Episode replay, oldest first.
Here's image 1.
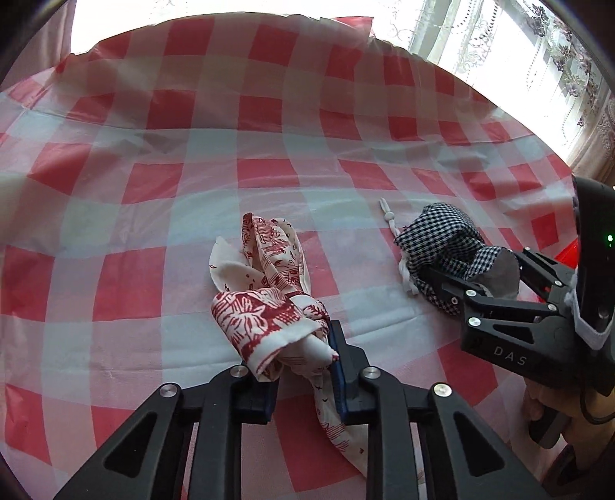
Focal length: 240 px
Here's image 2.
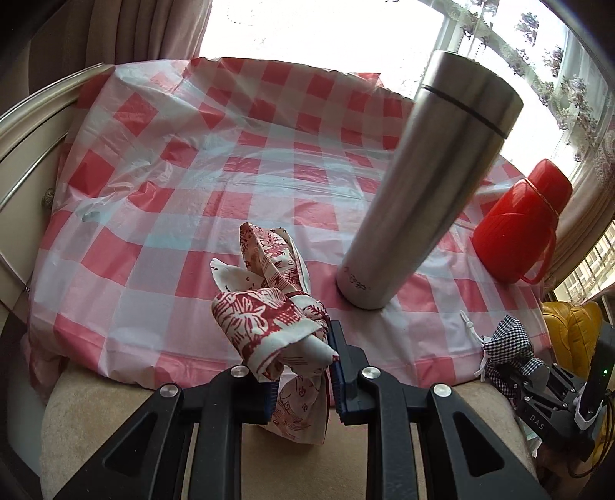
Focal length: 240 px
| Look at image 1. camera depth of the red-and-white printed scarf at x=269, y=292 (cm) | 9 |
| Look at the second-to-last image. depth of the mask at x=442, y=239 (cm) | 14 |
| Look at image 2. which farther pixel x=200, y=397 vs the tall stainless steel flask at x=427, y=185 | tall stainless steel flask at x=427, y=185 |
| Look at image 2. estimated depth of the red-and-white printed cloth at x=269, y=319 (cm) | 8 |
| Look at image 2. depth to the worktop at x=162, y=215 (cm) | 24 |
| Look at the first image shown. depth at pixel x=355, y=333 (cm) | 14 |
